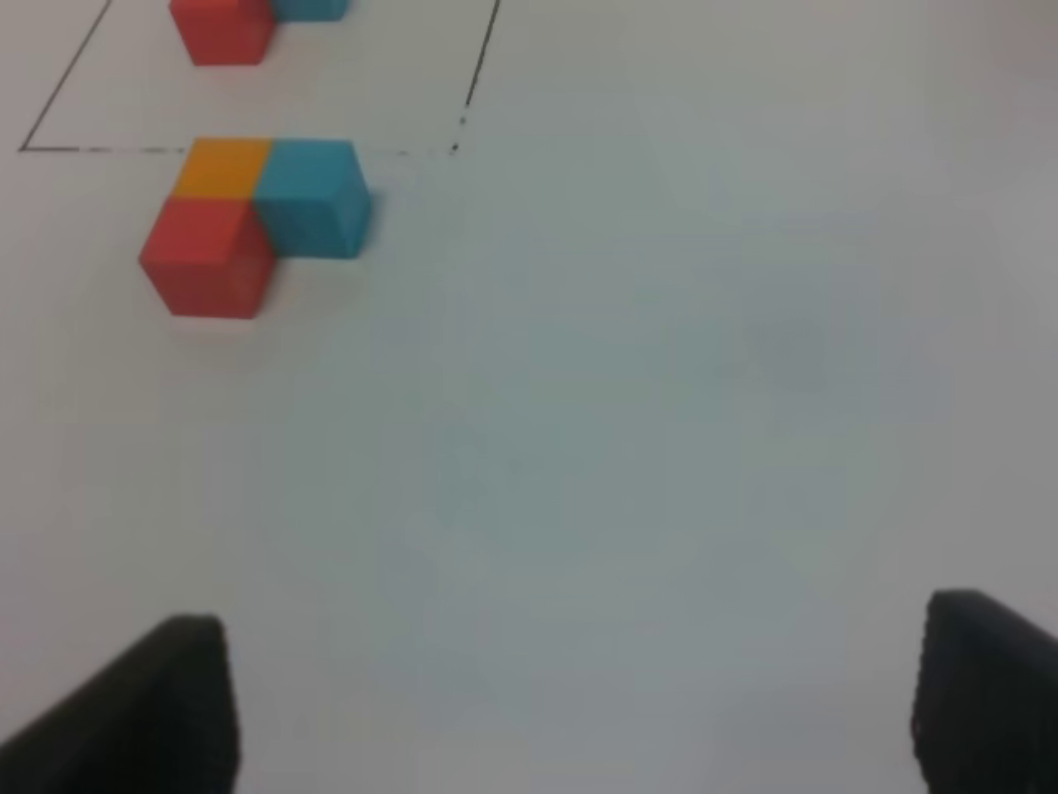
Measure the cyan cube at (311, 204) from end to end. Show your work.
Physical span ≈ 5.4 cm
Opposite edges: (311, 141), (311, 257)
Span in pixels = 257 − 141 = 116 px
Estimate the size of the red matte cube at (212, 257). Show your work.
Physical span ≈ 6.0 cm
Opposite edges: (141, 255), (275, 260)
Span in pixels = √((275 − 141)² + (260 − 255)²) = 134 px
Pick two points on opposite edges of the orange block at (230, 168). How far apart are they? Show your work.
Physical span ≈ 3.9 cm
Opposite edges: (184, 167), (262, 169)
Span in pixels = √((262 − 184)² + (169 − 167)²) = 78 px
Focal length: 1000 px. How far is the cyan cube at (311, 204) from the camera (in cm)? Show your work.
Distance = focal length × physical span / span in pixels = 1000 × 5.4 / 116 = 46.6 cm
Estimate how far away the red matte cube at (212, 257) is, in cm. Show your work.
Distance = focal length × physical span / span in pixels = 1000 × 6.0 / 134 = 44.8 cm
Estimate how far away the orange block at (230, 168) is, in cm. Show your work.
Distance = focal length × physical span / span in pixels = 1000 × 3.9 / 78 = 50.0 cm
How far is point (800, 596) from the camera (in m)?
0.368
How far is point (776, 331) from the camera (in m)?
0.439
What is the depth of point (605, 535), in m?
0.388
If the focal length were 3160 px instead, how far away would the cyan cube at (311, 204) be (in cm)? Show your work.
Distance = focal length × physical span / span in pixels = 3160 × 5.4 / 116 = 147.1 cm
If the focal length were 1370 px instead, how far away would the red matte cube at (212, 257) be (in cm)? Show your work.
Distance = focal length × physical span / span in pixels = 1370 × 6.0 / 134 = 61.3 cm
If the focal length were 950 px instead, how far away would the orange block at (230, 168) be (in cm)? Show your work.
Distance = focal length × physical span / span in pixels = 950 × 3.9 / 78 = 47.5 cm
